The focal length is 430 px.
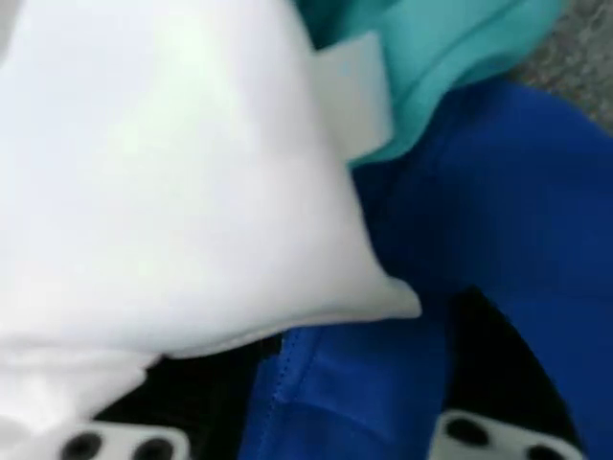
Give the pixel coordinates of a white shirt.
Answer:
(173, 172)

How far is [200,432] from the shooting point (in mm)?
77

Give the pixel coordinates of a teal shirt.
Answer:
[431, 49]

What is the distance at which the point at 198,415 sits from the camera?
0.081m

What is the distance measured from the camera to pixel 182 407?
3.25 inches

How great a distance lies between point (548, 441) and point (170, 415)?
67mm

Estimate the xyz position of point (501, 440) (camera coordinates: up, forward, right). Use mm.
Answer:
(-37, 74, 35)

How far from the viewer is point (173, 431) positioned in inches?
2.96

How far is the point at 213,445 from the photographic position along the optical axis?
0.078 m

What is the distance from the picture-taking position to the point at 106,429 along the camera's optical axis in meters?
0.075

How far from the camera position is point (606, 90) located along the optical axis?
0.293 ft

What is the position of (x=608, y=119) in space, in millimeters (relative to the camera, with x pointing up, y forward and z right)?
(22, 90, 65)

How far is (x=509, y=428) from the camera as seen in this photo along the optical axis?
7.6 centimetres
